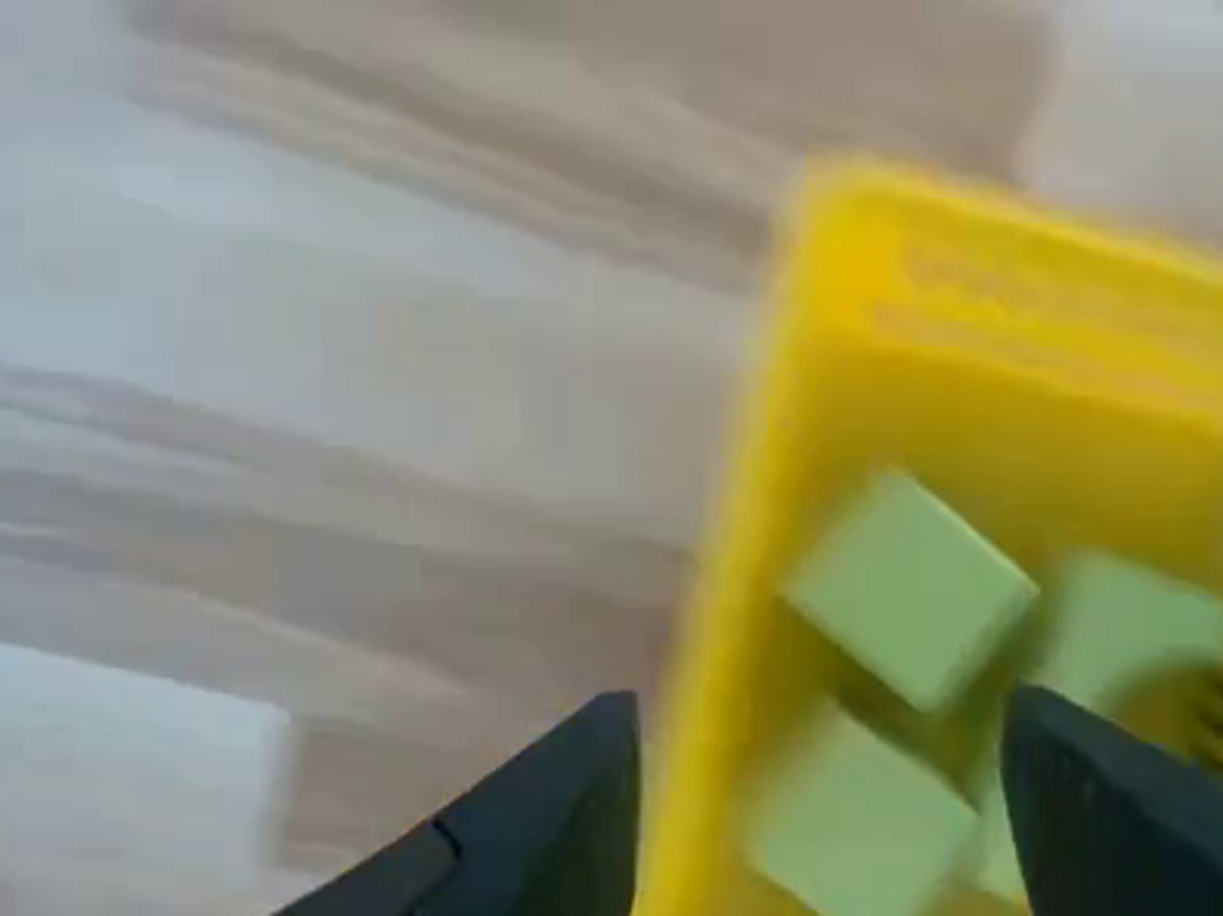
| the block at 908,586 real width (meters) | 0.033 |
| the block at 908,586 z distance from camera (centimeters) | 16.7 |
